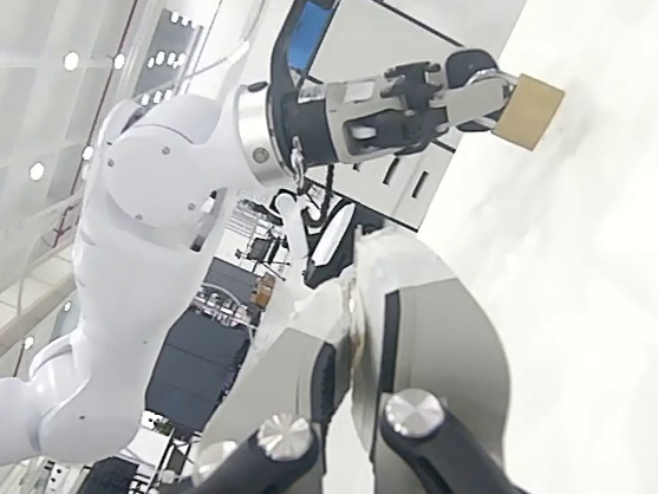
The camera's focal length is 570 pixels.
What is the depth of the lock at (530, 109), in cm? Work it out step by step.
Actual size ≈ 4.4 cm
Edges: (514, 143), (543, 83)
Size in pixels = √((543 - 514)² + (143 - 83)²) = 67 px
Distance from the camera = focal length × actual size / size in pixels = 570 × 4.4 / 67 = 37.4 cm
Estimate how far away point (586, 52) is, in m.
0.406
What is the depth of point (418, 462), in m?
0.081
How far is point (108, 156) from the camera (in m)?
0.398
